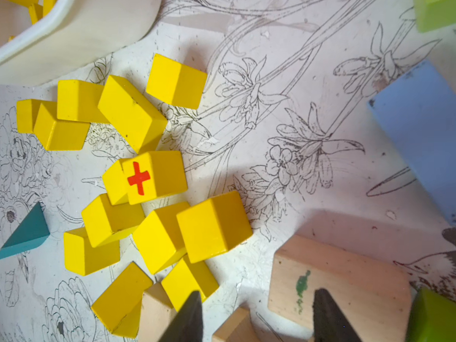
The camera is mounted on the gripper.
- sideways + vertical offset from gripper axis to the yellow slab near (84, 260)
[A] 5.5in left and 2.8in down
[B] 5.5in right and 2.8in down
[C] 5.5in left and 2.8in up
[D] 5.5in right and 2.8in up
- [A]
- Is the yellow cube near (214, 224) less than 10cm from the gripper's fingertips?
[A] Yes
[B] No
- [A]
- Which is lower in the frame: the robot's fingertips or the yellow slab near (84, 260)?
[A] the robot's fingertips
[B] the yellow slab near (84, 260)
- [A]
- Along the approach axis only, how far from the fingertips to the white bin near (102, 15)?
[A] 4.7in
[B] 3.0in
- [A]
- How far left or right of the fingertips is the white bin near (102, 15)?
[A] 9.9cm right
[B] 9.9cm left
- [B]
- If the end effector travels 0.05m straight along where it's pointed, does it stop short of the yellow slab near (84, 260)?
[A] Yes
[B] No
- [A]
